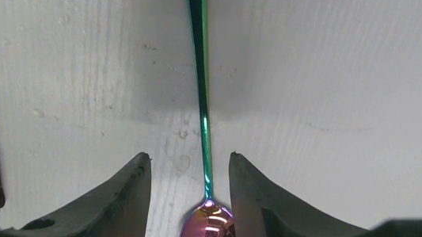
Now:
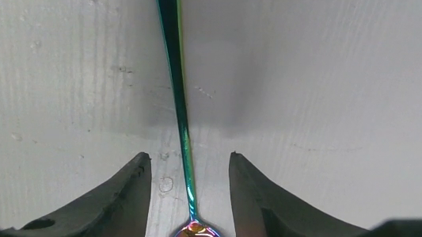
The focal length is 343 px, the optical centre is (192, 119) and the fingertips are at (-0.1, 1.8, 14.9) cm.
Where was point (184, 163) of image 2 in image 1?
[203, 142]
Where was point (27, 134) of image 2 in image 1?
[49, 110]
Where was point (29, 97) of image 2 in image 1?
[54, 73]
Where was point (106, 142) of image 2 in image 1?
[126, 119]
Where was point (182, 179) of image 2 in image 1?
[199, 158]
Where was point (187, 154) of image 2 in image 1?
[205, 133]
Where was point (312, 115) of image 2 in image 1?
[326, 95]
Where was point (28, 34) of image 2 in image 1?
[56, 9]
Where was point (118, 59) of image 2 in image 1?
[143, 35]
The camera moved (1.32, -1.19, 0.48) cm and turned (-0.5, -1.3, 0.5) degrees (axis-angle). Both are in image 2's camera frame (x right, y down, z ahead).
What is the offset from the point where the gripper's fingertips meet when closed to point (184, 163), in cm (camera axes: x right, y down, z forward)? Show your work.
Match in image 1: (203, 142)
Lens distortion: small
With the camera's turn undone = (203, 142) rotated by (0.5, 1.3, -0.5) degrees = (211, 139)
Shift in x = 211 - 184 = 27 px
Pixels from centre = 211 - 192 = 19 px
Depth = (focal length · move right - pixels from centre · move ahead) / shift = (343 · 1.32 - 19 · 0.48) / 27 = (452.76 - 9.12) / 27 = 443.64 / 27 = 16.4 cm
Right of the camera = (x - centre x) · depth / focal length = (184 - 192) · 16.4 / 343 = -0.4 cm
Down from the camera = (y - centre y) · depth / focal length = (163 - 119) · 16.4 / 343 = 2.1 cm
From the fingertips = (right, down, depth) - fingertips = (-0.4, 2.1, 16.4) - (-0.1, 1.8, 14.9) = (-0.3, 0.3, 1.5) cm
Is that point where the fingertips would close? maybe
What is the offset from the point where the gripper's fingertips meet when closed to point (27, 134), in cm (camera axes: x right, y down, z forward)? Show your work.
Match in image 1: (49, 110)
Lens distortion: small
With the camera's turn undone = (49, 110) rotated by (0.5, 1.3, -0.5) degrees = (58, 108)
Shift in x = 58 - 27 = 31 px
Pixels from centre = 58 - 192 = -134 px
Depth = (focal length · move right - pixels from centre · move ahead) / shift = (343 · 1.32 - (-134) · 0.48) / 31 = (452.76 - (-64.32)) / 31 = 517.08 / 31 = 16.7 cm
Right of the camera = (x - centre x) · depth / focal length = (27 - 192) · 16.7 / 343 = -8.0 cm
Down from the camera = (y - centre y) · depth / focal length = (134 - 119) · 16.7 / 343 = 0.7 cm
From the fingertips = (right, down, depth) - fingertips = (-8.0, 0.7, 16.7) - (-0.1, 1.8, 14.9) = (-7.9, -1.1, 1.8) cm
Is that point where the fingertips would close? no
